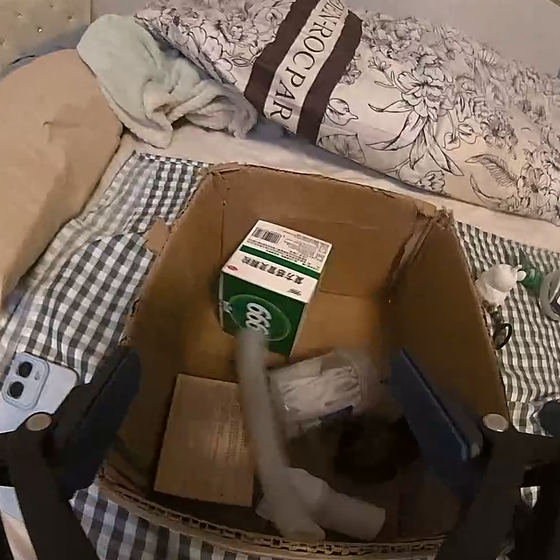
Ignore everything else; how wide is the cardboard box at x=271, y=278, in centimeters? It's about 7.5 centimeters across.
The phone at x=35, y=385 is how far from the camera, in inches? Around 10.4 inches.
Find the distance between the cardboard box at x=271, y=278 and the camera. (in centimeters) It's 28.3 centimeters away.
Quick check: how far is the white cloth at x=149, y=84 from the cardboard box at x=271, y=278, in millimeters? About 456 millimeters.
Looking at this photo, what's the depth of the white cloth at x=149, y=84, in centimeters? About 53.3 centimeters from the camera.
